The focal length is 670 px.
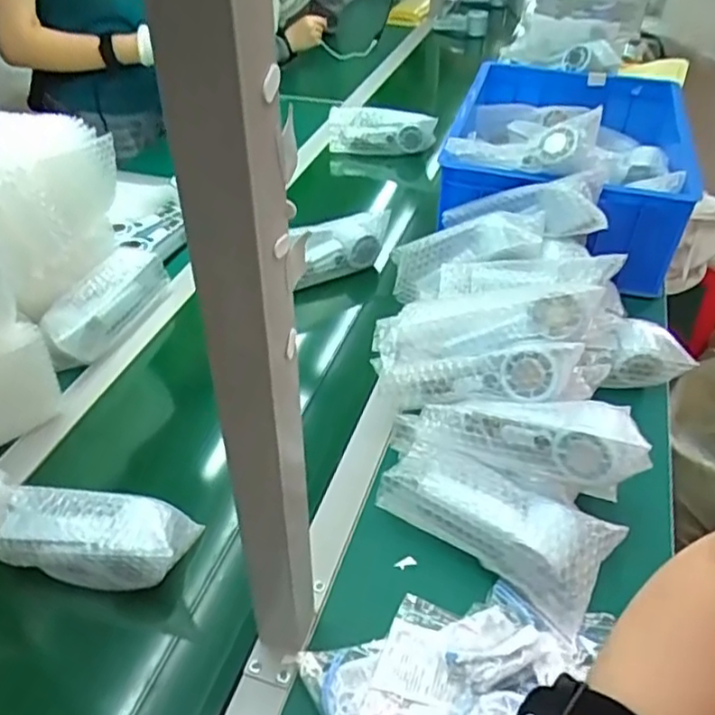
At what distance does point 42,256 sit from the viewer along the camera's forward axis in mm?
752

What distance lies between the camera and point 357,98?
2050 millimetres

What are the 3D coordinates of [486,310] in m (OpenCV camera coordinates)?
(0.132, -0.049, 0.689)

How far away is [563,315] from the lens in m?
0.669

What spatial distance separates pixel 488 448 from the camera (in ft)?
2.103

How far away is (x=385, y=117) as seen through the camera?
4.095 ft

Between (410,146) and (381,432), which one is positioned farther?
(410,146)

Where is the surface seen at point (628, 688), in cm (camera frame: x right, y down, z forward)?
(13.4, 16.4, 33.2)

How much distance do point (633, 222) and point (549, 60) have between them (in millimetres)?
561

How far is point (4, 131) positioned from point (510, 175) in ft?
2.089

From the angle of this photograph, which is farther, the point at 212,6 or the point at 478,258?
the point at 478,258

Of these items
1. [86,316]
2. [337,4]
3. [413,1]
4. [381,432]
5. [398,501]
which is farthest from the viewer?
[413,1]

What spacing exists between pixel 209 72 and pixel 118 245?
2.284 feet

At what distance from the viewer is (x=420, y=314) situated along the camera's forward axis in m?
0.731

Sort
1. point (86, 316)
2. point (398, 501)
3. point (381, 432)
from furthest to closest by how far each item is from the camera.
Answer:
point (86, 316)
point (381, 432)
point (398, 501)

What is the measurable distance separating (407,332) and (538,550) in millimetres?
272

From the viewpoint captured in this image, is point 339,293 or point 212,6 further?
point 339,293

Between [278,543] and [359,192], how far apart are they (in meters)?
1.047

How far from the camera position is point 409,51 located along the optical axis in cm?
189.2

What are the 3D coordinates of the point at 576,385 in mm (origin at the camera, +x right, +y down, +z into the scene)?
(228, 30, 698)

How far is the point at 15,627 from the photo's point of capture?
2.650 ft

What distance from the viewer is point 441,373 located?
69.1 centimetres

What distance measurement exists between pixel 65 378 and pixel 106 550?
317 millimetres
